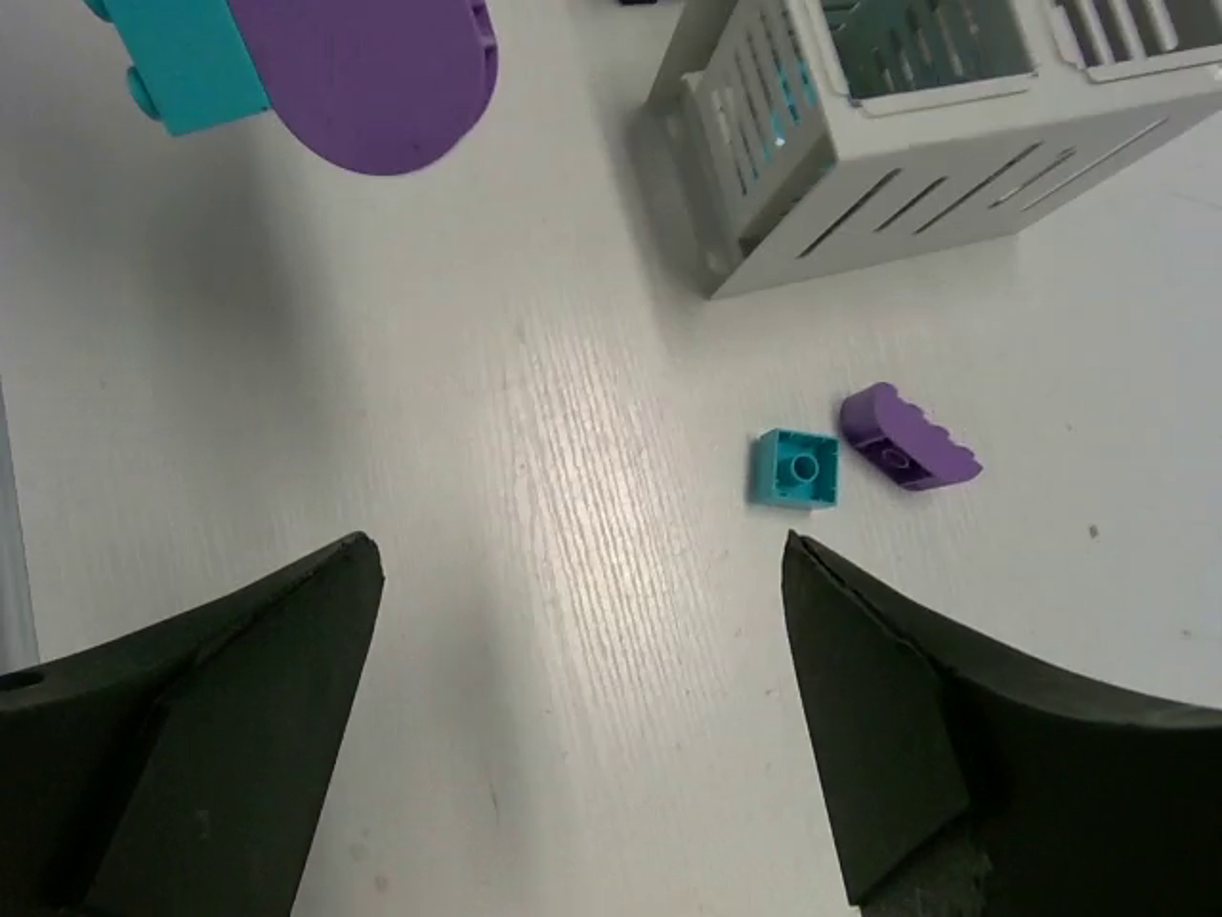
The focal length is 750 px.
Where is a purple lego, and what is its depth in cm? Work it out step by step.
Location: (884, 428)
Edges: (850, 396), (953, 484)
Size in the image = sqrt((953 - 850)**2 + (484 - 396)**2) = 135 px
Real size ~ 6.1 cm
Distance = focal length * real size / size in the image = 750 * 6.1 / 135 = 33.9 cm
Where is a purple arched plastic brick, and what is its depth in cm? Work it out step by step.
Location: (379, 85)
Edges: (264, 86), (493, 86)
Size in the image = 493 - 264 = 229 px
Real size ~ 3.9 cm
Distance = focal length * real size / size in the image = 750 * 3.9 / 229 = 12.8 cm
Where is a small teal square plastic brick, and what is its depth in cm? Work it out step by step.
Location: (795, 472)
Edges: (754, 467), (836, 471)
Size in the image = sqrt((836 - 754)**2 + (471 - 467)**2) = 82 px
Real size ~ 3.7 cm
Distance = focal length * real size / size in the image = 750 * 3.7 / 82 = 33.8 cm
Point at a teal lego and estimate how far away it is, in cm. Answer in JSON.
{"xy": [193, 77], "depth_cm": 12.4}
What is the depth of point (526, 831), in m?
0.308
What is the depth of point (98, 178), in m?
0.315
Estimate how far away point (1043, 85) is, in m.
0.257
